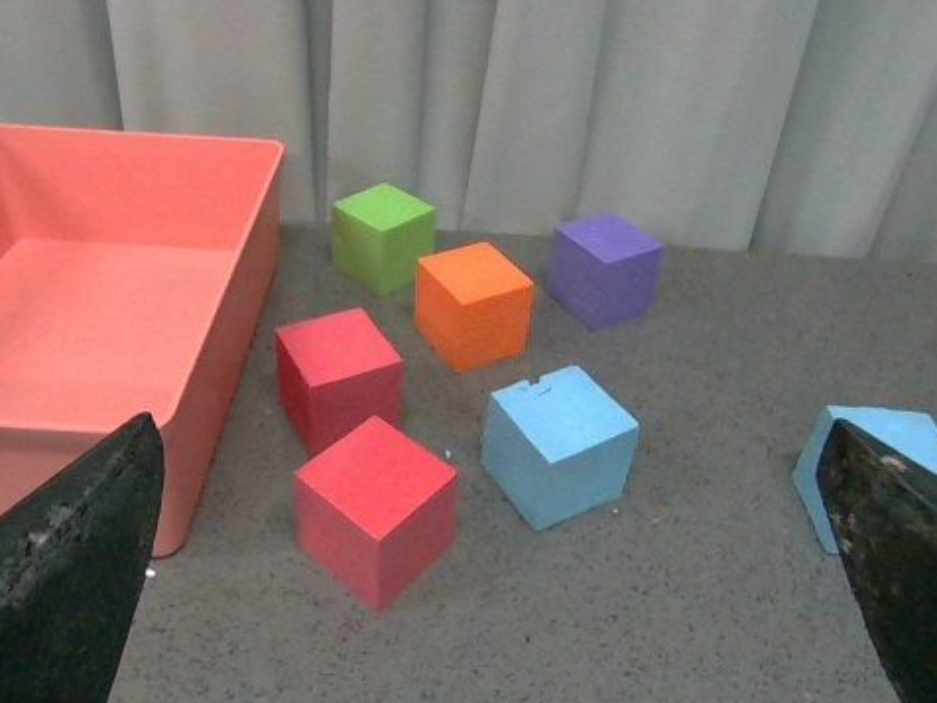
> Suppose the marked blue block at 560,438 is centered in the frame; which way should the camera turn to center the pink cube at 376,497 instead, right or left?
Left.
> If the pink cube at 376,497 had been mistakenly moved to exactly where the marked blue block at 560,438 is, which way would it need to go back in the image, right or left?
Left.
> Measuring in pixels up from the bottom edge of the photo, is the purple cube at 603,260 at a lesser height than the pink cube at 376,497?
No.
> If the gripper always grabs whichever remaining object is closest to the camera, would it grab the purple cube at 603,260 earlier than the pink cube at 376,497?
No.
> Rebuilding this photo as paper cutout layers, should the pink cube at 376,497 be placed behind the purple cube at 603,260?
No.
